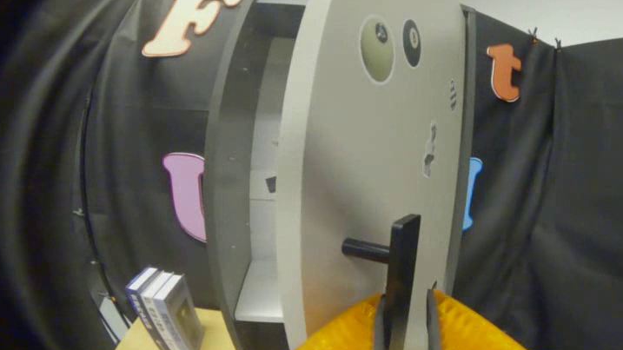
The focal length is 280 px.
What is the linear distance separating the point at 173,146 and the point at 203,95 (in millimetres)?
173

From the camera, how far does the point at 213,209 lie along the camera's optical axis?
1.175 ft

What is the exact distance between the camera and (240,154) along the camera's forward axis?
1.672 ft

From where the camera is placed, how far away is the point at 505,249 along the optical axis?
910 millimetres

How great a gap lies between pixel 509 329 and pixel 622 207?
2.768ft

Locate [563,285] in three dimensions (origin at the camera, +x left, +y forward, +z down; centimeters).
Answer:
(-94.0, 70.8, 51.9)

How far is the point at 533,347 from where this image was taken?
0.744 metres

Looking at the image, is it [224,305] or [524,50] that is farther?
[524,50]

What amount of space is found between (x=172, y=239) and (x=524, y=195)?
1259mm

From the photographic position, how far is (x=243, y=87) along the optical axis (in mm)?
461

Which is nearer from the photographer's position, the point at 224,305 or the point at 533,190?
the point at 224,305

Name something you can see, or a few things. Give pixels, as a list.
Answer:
- grey cabinet door (368, 145)
- pale shelf (259, 293)

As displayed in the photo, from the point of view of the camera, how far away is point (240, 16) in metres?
0.338

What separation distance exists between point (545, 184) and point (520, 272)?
0.473m

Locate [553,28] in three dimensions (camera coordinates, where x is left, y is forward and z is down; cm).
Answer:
(-123.0, 95.7, -100.7)

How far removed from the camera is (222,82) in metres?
0.345

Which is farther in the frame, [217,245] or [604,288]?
[604,288]

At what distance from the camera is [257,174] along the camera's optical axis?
0.642 m
